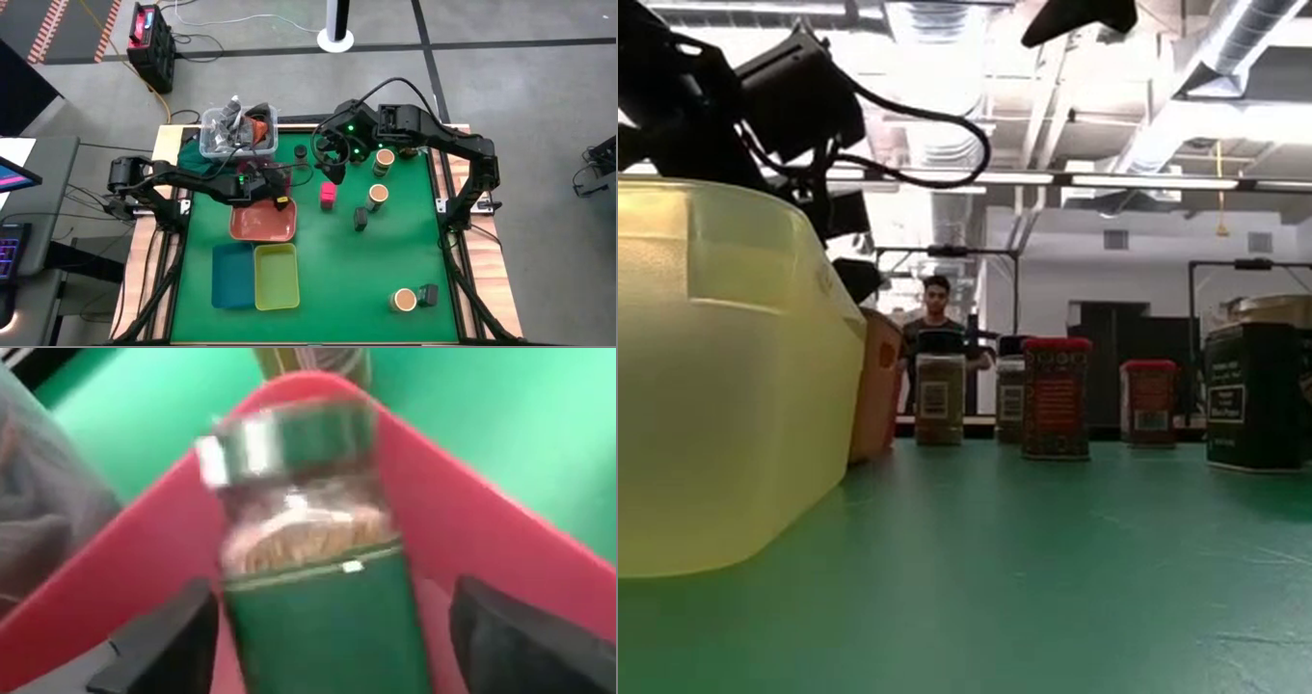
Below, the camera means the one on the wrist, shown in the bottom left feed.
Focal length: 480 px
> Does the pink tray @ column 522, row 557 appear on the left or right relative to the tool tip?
right
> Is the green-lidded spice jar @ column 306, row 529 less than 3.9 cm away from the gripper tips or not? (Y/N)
Y
